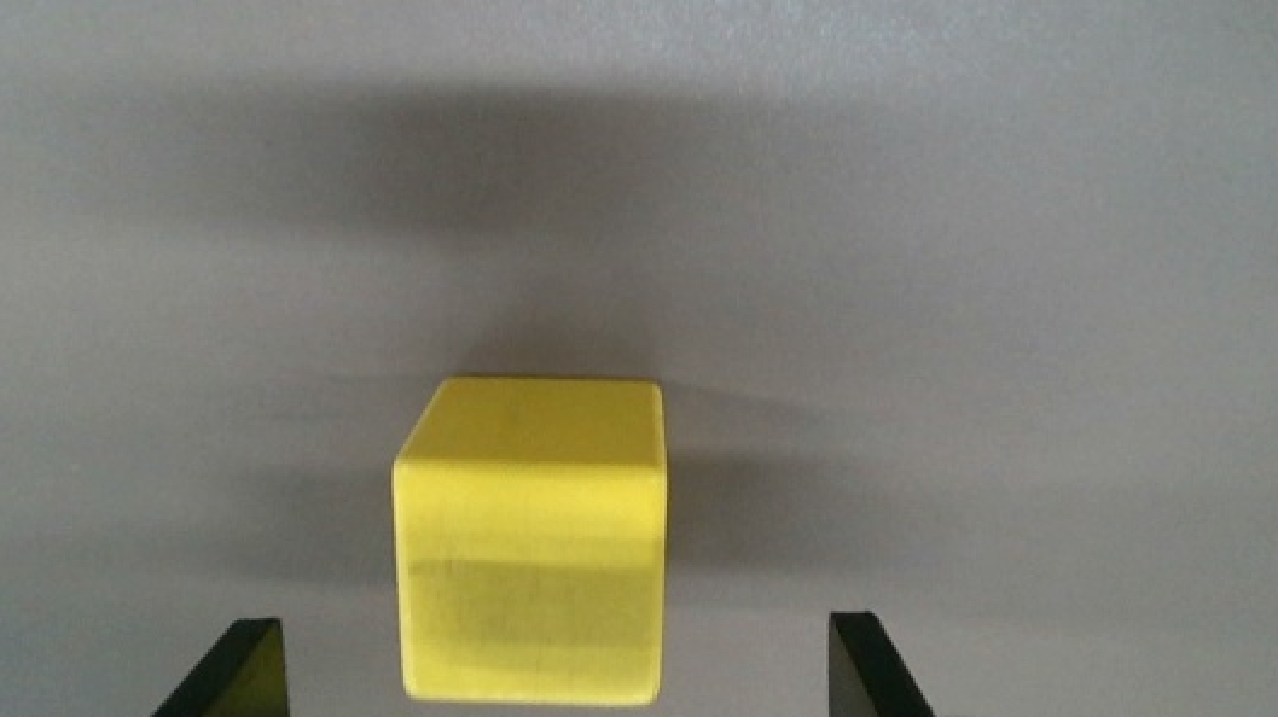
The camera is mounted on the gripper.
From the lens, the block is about 173 mm away.
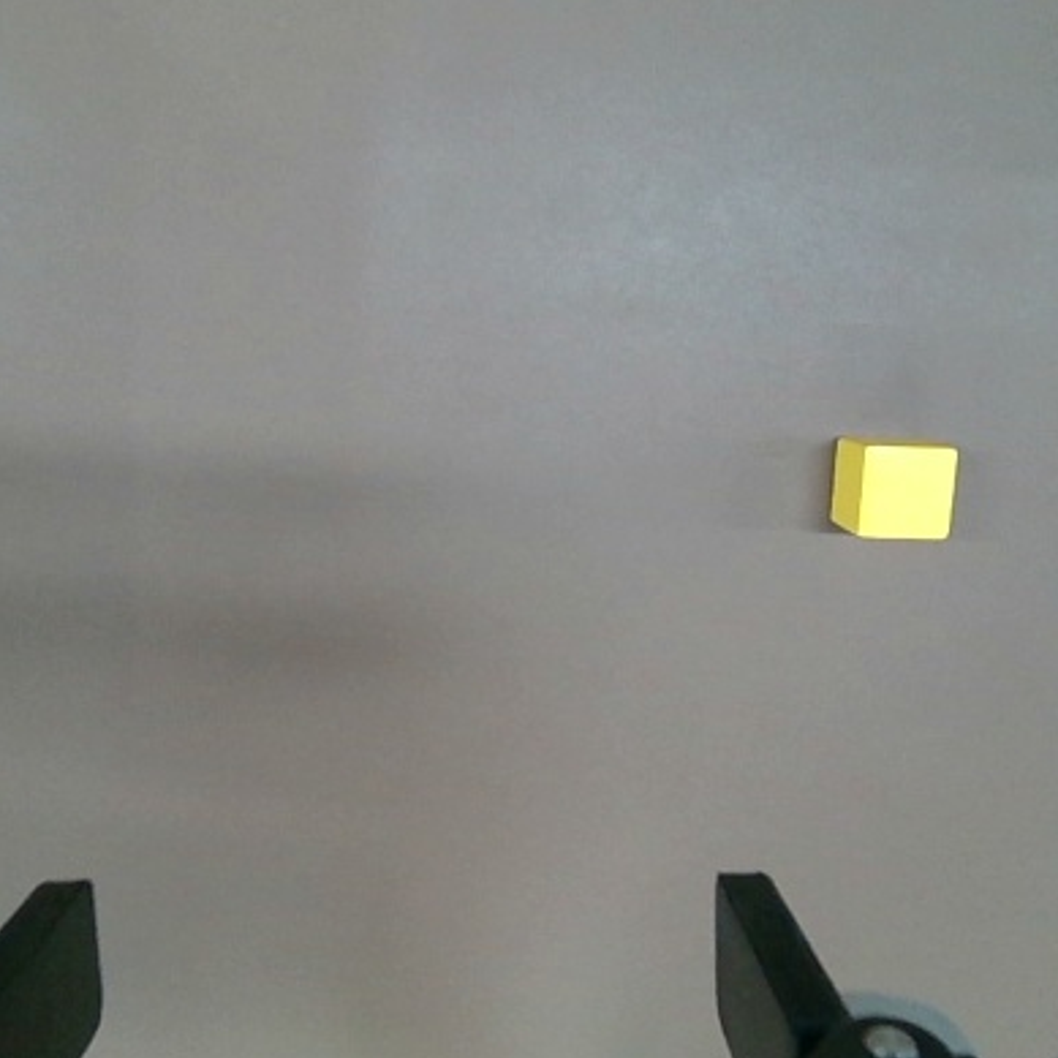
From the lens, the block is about 562 mm away.
